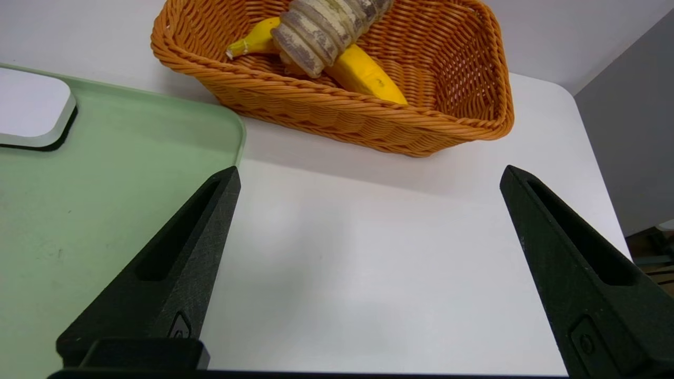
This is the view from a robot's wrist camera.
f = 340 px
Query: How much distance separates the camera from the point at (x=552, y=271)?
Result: Maybe 86 millimeters.
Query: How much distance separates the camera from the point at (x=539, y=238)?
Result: Maybe 93 millimeters.
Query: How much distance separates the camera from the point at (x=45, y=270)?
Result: Maybe 236 millimeters.
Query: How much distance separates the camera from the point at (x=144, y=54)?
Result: Maybe 349 millimeters.
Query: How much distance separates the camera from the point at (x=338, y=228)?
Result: Maybe 298 millimeters.
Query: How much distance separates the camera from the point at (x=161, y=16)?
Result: Maybe 258 millimeters.
